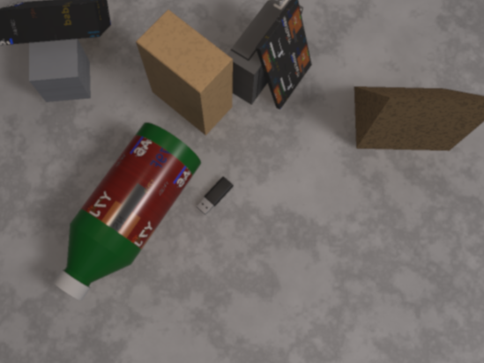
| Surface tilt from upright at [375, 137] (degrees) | 0 |
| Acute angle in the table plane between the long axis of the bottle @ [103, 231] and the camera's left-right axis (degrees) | 57 |
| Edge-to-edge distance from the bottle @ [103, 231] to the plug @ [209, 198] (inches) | 0.9 |
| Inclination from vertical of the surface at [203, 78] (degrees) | 90 |
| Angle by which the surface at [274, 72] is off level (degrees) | 72 |
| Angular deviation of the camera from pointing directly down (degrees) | 16 |
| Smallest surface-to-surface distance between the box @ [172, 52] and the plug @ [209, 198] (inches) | 1.9 |
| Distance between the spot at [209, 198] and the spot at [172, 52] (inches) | 5.6 |
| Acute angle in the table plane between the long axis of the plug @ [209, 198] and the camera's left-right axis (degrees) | 49 |
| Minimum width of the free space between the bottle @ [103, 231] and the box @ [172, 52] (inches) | 1.3 |
